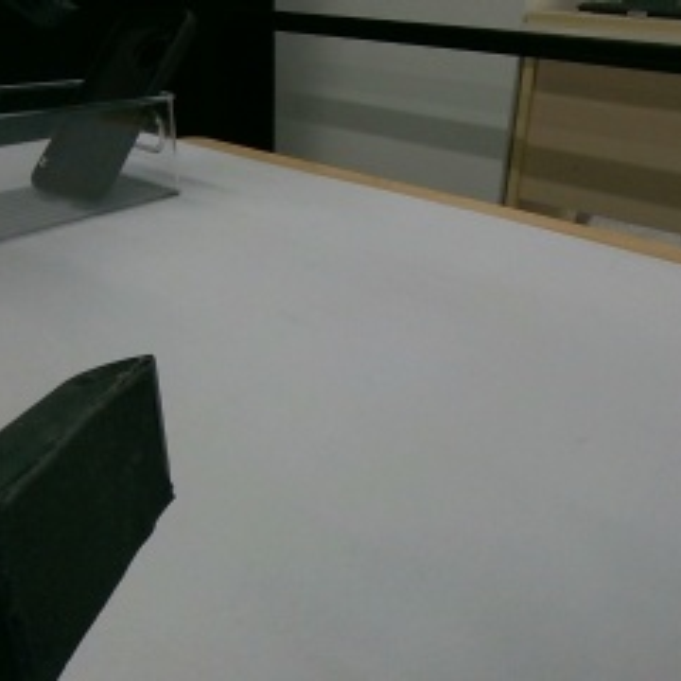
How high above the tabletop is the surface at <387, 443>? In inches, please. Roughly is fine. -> Around 0 in.
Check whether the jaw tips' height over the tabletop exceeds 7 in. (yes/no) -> No.
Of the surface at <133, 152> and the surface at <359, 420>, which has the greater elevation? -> The surface at <133, 152>.
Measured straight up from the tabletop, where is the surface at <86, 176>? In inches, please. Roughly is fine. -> Around 1 in.
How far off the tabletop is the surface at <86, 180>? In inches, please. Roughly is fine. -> Around 1 in.
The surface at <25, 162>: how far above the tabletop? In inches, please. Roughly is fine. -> Around 2 in.
